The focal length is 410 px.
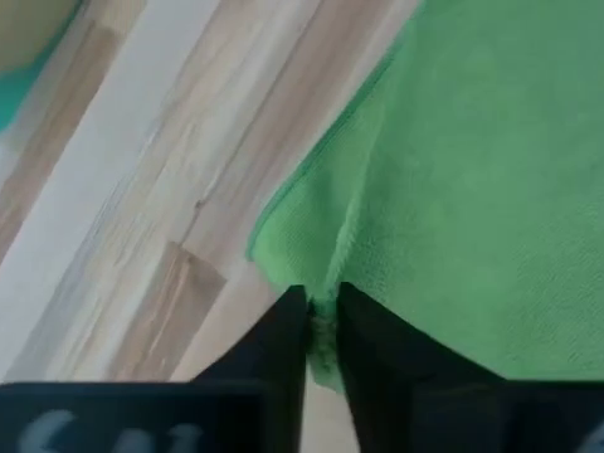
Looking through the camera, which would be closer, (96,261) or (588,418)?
(588,418)

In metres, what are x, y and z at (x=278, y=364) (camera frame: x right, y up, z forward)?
(-0.004, -0.021, 0.063)

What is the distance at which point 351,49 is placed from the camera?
0.654ft

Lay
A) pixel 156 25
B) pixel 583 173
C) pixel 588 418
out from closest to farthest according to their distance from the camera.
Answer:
1. pixel 588 418
2. pixel 583 173
3. pixel 156 25

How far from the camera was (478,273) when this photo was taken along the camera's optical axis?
174 mm

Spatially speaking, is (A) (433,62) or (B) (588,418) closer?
(B) (588,418)

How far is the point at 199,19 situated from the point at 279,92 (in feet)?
0.215

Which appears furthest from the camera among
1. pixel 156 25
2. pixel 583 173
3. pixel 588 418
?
pixel 156 25

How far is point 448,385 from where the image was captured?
0.188ft

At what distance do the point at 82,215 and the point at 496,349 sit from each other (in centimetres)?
21.7

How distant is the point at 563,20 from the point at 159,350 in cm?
23.9

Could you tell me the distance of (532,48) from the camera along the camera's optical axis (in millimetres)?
179

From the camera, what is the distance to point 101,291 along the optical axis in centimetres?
21.5

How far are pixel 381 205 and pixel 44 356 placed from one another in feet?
0.657

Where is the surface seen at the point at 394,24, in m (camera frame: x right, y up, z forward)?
(0.044, 0.096, 0.196)

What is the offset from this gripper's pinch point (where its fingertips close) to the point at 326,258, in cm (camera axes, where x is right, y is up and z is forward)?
(0.7, 0.6, 7.6)

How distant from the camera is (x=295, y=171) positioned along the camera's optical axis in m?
0.197

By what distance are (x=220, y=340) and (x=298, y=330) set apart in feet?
0.433

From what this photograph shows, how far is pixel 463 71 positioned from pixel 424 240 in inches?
3.05

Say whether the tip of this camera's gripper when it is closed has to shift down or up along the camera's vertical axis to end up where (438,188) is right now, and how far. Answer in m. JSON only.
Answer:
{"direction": "up", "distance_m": 0.037}

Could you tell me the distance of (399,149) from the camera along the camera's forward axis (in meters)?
0.186

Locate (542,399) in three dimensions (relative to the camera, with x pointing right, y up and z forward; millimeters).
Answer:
(21, -15, 36)

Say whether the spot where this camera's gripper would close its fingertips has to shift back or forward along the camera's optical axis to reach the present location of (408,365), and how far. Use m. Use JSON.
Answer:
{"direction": "back", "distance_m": 0.046}

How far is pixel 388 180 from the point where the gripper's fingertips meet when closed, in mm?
92

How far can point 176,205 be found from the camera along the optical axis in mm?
210

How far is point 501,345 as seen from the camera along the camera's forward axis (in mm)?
170
